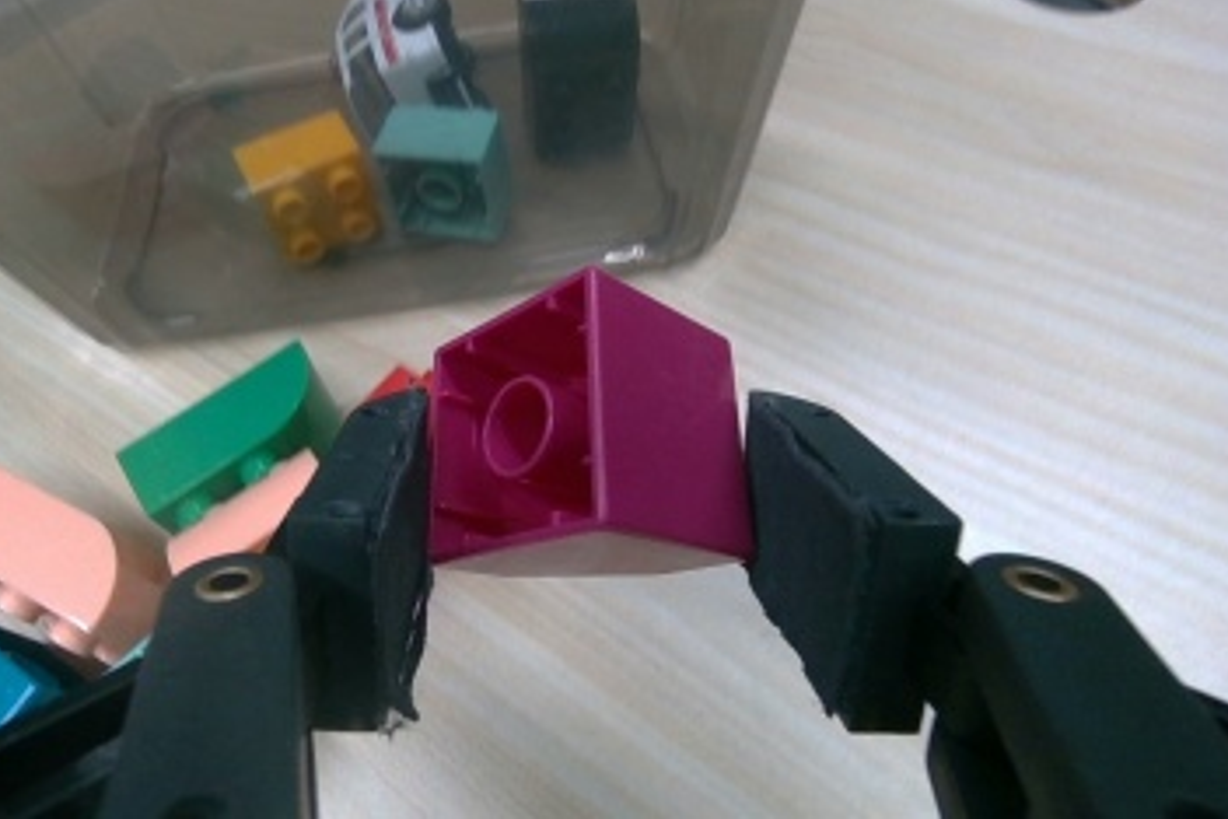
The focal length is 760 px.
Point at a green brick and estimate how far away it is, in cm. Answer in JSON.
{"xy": [271, 418], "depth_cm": 17.0}
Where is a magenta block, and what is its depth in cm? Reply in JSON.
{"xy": [634, 456], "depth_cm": 8.1}
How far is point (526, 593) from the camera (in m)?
0.176
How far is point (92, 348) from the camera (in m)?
0.226
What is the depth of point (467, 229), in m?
0.190
